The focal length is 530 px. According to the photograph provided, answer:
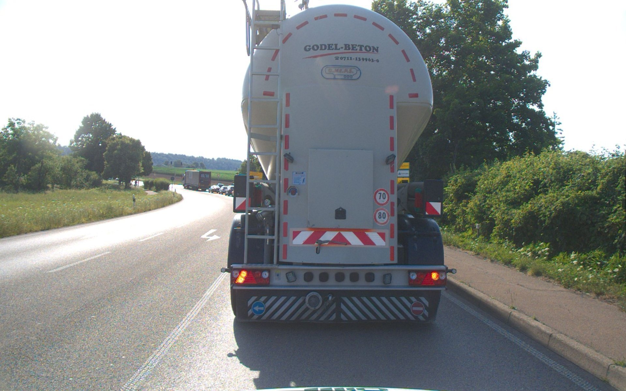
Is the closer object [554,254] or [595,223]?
[595,223]

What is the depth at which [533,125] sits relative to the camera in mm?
25588

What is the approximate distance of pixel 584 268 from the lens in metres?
9.05

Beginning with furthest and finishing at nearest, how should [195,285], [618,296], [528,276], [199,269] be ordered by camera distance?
[199,269]
[528,276]
[195,285]
[618,296]

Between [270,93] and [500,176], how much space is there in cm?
1046

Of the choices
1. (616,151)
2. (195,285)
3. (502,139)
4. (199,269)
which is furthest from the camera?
(502,139)

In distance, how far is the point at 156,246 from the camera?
1426 cm

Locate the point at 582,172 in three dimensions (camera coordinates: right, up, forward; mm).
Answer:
(5428, 390, 10818)

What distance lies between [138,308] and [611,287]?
6681 mm

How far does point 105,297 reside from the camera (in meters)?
7.54

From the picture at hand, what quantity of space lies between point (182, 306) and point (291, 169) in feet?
8.24

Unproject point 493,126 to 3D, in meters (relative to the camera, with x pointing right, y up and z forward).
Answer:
(8.04, 2.89, 24.17)

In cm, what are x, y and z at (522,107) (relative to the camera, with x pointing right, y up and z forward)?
(1004, 398, 2591)

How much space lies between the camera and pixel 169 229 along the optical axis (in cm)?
2022

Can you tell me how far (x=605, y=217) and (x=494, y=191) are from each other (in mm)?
5692

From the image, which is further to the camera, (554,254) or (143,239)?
(143,239)

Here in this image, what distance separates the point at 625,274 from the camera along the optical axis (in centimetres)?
811

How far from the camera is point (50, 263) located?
35.2 feet

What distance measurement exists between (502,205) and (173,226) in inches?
550

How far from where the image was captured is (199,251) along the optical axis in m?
13.5

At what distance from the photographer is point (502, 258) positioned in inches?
446

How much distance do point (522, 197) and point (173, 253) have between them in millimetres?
8709

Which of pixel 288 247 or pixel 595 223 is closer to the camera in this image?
pixel 288 247
